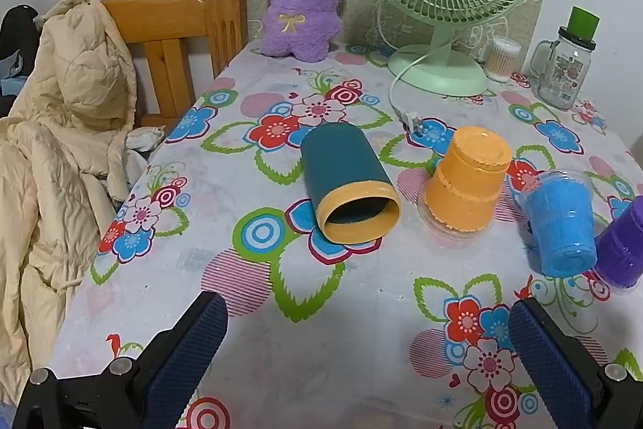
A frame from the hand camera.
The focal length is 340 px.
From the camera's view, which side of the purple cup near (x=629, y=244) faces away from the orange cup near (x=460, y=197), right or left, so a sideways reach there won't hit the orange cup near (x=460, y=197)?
right
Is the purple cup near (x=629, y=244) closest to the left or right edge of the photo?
right
